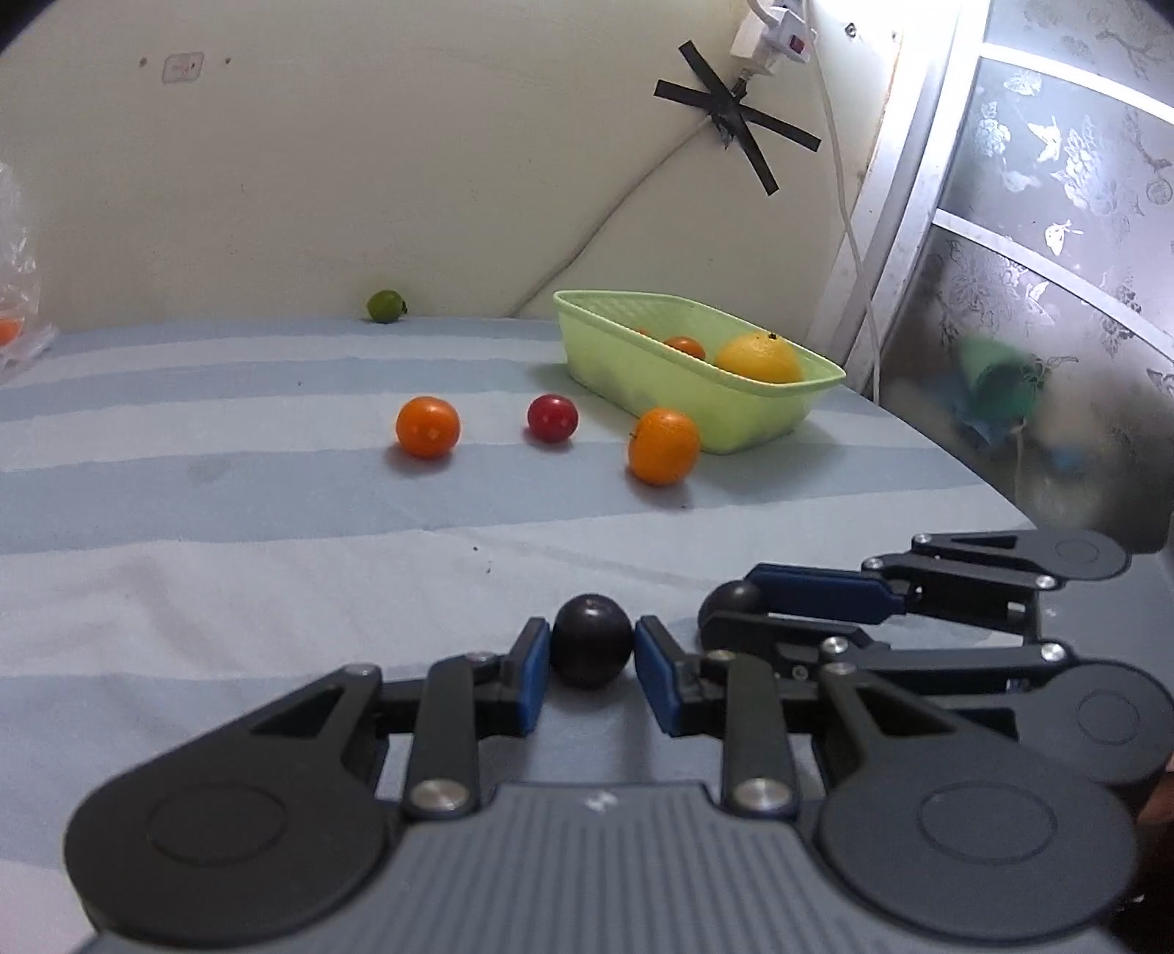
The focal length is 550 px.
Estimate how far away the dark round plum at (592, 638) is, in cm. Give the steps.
True size ~ 2.8 cm
Edges: (580, 689), (603, 595)
Size in pixels = sqrt((603 - 580)**2 + (689 - 595)**2) = 97 px
Depth = focal length * true size / size in pixels = 550 * 2.8 / 97 = 15.9 cm
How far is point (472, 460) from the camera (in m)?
0.246
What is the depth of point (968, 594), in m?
0.147
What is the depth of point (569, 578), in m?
0.198
